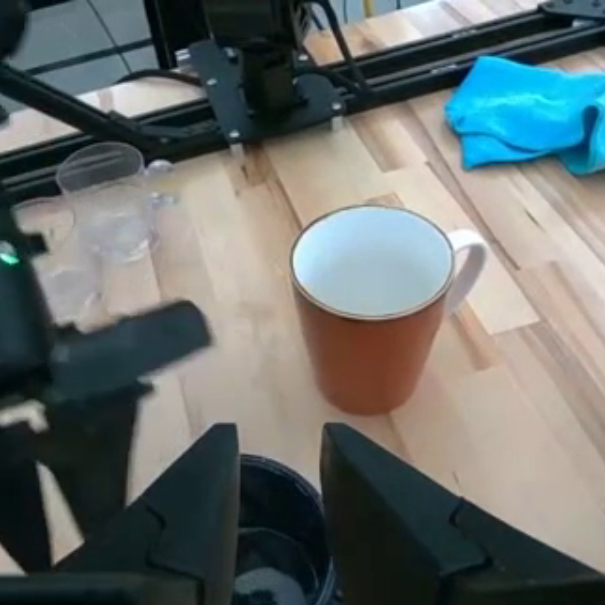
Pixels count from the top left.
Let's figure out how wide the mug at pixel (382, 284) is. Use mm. 97
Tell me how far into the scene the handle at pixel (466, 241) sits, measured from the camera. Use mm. 374
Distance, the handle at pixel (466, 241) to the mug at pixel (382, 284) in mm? 73
